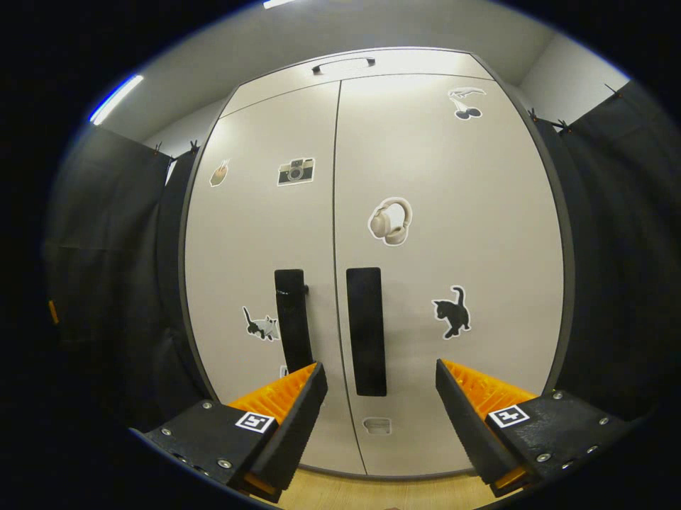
Query: Am I right that the point at x=259, y=108 is closer to the camera than the point at x=475, y=102, or not?
A) No
B) Yes
Result: A
Query: Between the point at x=530, y=302 and the pale grey double-door shoe cabinet located at x=374, y=177, what's the distance?
A) 42cm
B) 23cm
Result: B
Query: depth of the pale grey double-door shoe cabinet located at x=374, y=177
A) 24cm
B) 168cm
C) 87cm
D) 45cm
Result: A
Query: How far from the camera would you say the point at x=455, y=164 is?
A) 21cm
B) 14cm
Result: A
Query: what's the real distance the point at x=475, y=102 to the point at x=455, y=164
A) 14cm
B) 36cm
C) 23cm
Result: A
Query: Length of the straight line joining the point at x=421, y=107 and the point at x=252, y=129?
A) 49cm
B) 26cm
C) 14cm
Result: B
